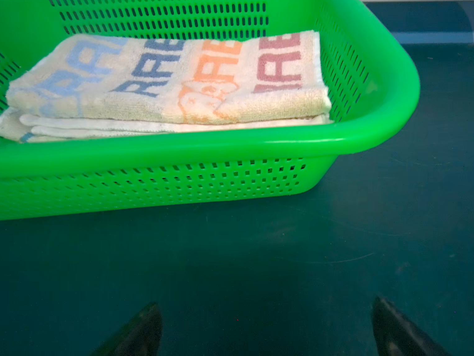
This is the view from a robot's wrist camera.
The towel at x=192, y=82 is located 182 mm from the end effector's fingertips.
Measured from the fingertips, the green basket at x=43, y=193 is 159 mm away.
